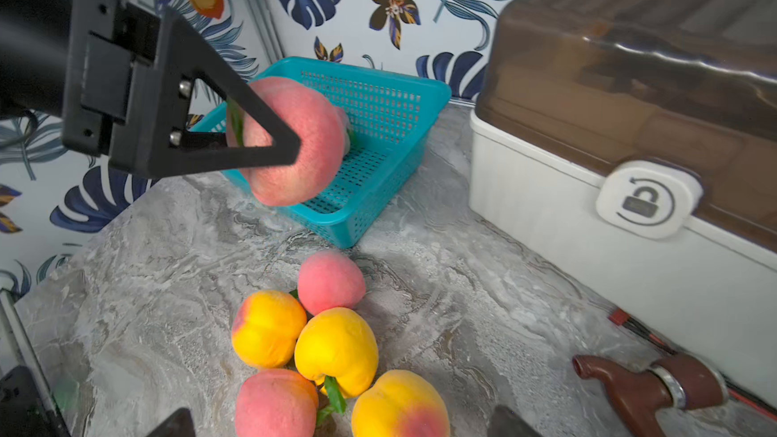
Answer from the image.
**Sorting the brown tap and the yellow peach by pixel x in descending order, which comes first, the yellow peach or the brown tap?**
The brown tap

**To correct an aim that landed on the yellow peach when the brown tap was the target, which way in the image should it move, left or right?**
Right

